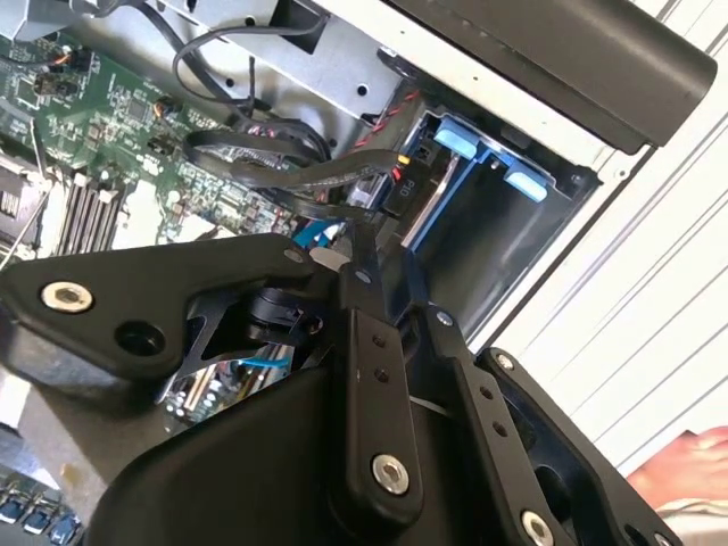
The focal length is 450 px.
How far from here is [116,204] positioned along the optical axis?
343mm

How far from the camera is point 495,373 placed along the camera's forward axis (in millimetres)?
114

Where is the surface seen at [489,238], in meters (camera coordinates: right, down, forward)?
(0.069, -0.018, 0.243)

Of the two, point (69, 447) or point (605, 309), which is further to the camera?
point (605, 309)

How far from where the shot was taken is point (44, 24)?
0.767 feet

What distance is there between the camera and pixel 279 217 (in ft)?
1.101

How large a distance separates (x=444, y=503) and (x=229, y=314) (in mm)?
61

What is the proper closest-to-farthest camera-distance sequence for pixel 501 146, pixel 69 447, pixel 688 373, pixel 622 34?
pixel 69 447 < pixel 622 34 < pixel 501 146 < pixel 688 373

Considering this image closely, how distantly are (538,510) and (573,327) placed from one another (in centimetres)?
32.9

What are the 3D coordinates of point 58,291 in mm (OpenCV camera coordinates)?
(-47, 3, 69)

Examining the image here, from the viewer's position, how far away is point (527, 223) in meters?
0.209

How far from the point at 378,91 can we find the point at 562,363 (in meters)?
0.283

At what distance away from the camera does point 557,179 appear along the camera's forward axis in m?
0.173

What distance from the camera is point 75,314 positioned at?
6.7 centimetres

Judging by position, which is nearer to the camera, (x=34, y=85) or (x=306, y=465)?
(x=306, y=465)

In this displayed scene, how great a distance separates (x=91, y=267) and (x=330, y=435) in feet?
0.162

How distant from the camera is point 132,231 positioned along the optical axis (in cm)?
35.5
